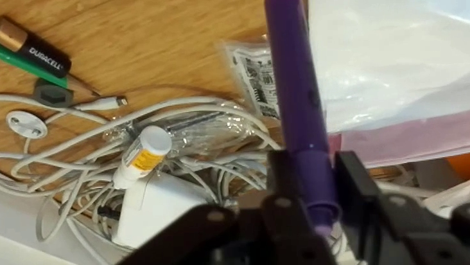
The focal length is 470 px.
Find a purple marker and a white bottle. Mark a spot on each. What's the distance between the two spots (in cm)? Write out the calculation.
Purple marker: pixel (297, 90), depth ≈ 17.6 cm
White bottle: pixel (149, 149), depth ≈ 34.1 cm
Difference in the image plane ≈ 8.8 cm
Depth difference = 34.1 − 17.6 = 16.5 cm
Distance = √(difference in the image plane² + depth difference²) = √(8.8² + 16.5²) = 18.7 cm
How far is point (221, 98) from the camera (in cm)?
33.8
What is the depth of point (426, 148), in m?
0.282
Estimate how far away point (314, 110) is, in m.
0.172
